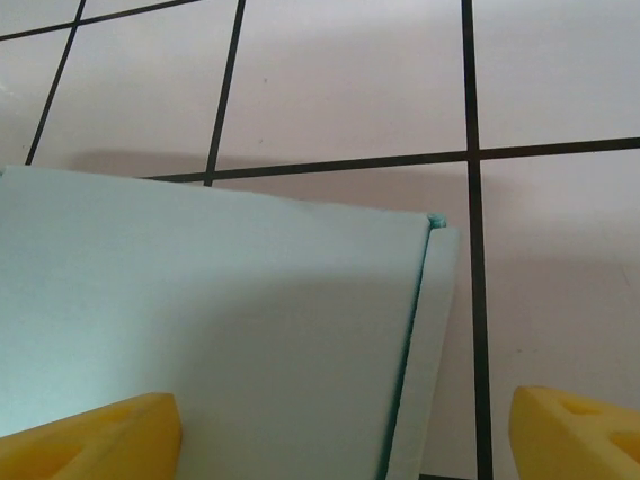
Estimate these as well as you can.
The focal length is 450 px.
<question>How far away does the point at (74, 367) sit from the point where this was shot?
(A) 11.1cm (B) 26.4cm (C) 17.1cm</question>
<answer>(A)</answer>
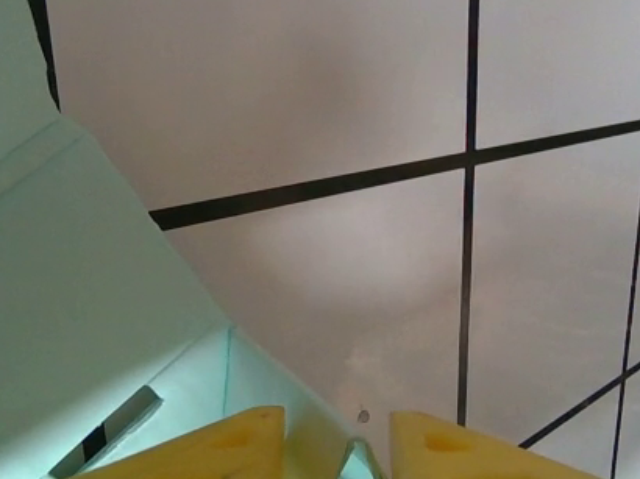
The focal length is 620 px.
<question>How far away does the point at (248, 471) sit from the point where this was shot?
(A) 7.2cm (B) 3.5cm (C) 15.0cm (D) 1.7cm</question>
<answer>(A)</answer>
